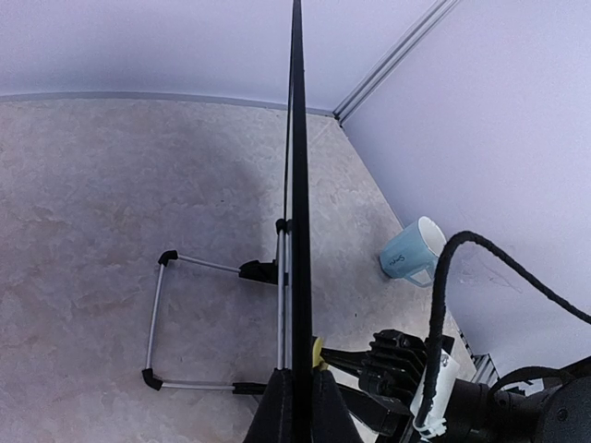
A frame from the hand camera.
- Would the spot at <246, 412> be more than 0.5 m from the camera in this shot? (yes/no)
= No.
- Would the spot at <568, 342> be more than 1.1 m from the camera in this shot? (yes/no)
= No.
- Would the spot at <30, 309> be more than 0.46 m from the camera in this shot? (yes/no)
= No.
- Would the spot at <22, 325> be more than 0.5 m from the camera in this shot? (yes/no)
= No.
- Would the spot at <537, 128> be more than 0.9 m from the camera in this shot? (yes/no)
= No.
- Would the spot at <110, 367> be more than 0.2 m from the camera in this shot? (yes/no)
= Yes.
